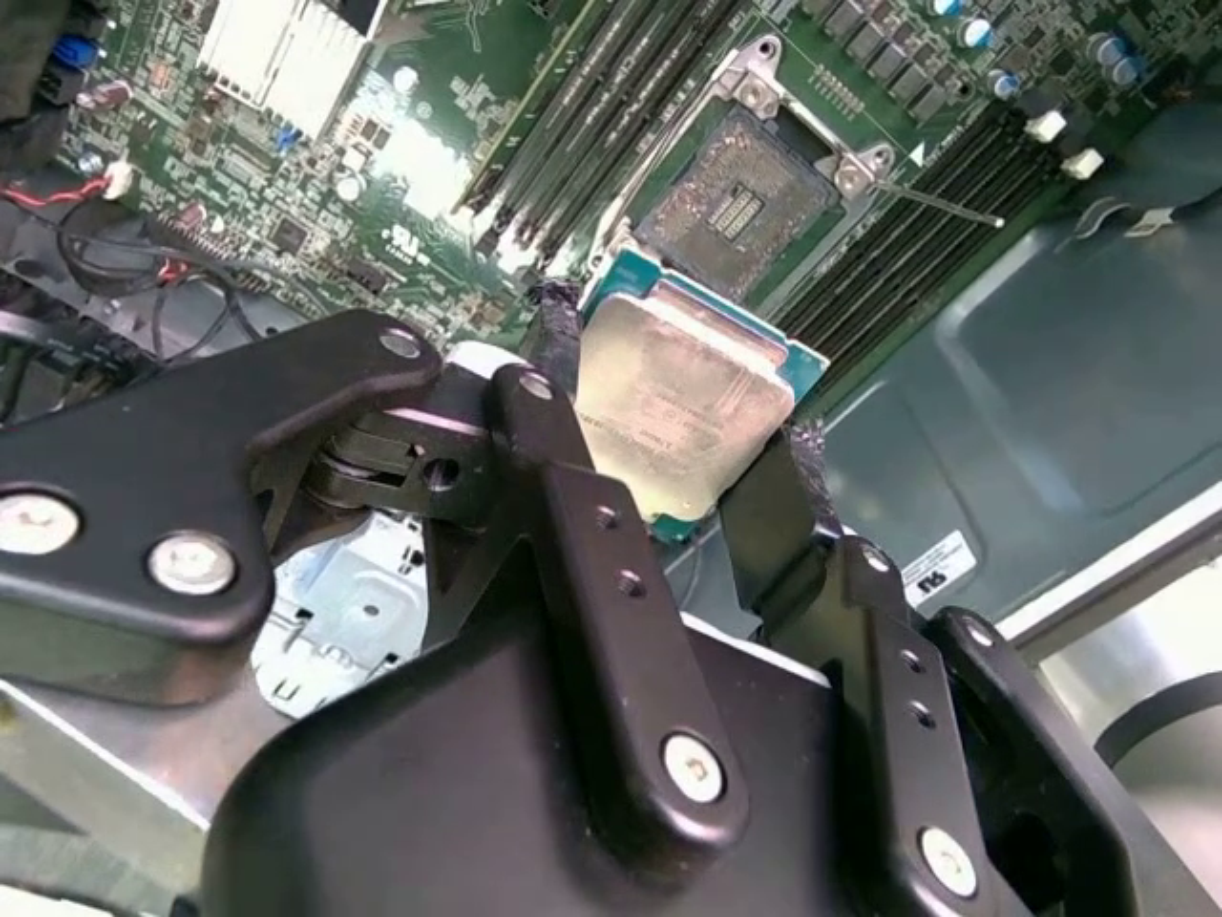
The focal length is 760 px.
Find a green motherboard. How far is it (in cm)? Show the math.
Position in the image: (388, 224)
Endpoints: (136, 186), (1075, 186)
Apparent size = 1075 - 136 = 939 px
Physical size ~ 34.9 cm
Distance from the camera = focal length * physical size / apparent size = 760 * 34.9 / 939 = 28.2 cm
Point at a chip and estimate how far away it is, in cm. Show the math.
Position in the image: (739, 205)
Endpoints: (686, 169), (782, 251)
Apparent size = sqrt((782 - 686)**2 + (251 - 169)**2) = 126 px
Physical size ~ 4.8 cm
Distance from the camera = focal length * physical size / apparent size = 760 * 4.8 / 126 = 29.0 cm
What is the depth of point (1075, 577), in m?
0.181
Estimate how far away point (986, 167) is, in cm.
26.7
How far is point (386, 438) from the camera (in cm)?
9.9
